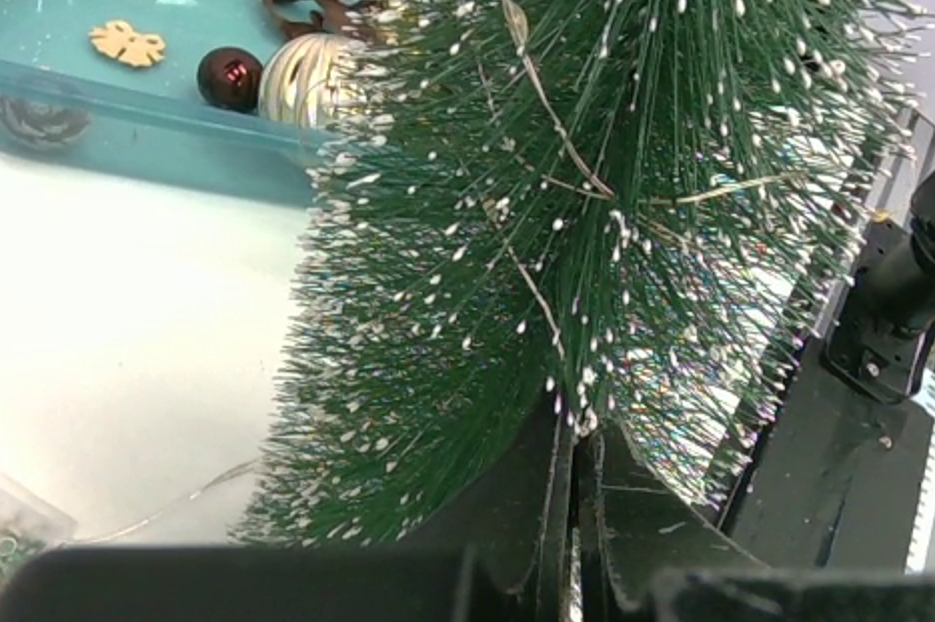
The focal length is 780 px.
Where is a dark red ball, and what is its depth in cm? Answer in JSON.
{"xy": [227, 71], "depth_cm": 43.1}
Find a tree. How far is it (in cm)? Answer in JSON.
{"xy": [619, 127], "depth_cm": 12.6}
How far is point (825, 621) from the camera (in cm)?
3.2
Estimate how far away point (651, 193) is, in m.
0.130
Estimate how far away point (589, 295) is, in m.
0.136
